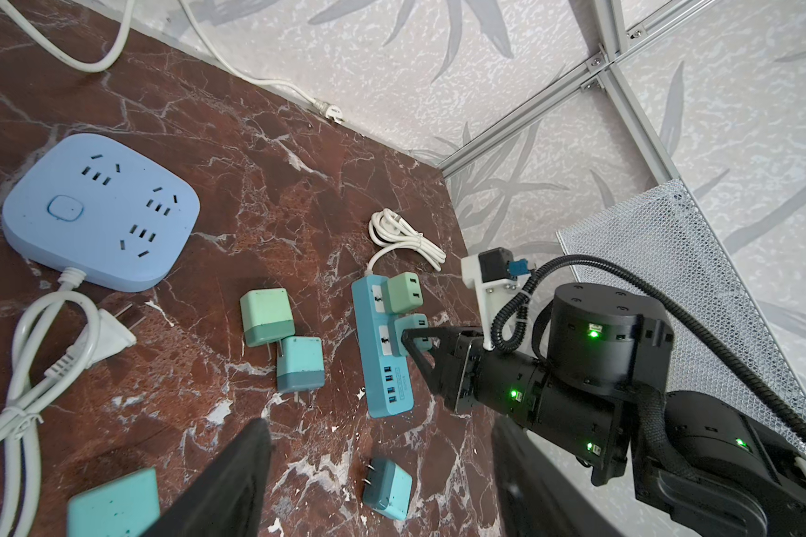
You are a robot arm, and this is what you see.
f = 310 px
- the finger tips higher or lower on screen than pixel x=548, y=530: higher
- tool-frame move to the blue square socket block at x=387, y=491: right by 0.9 centimeters, down by 25.4 centimeters, forward by 12.3 centimeters
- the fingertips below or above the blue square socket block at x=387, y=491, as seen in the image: above
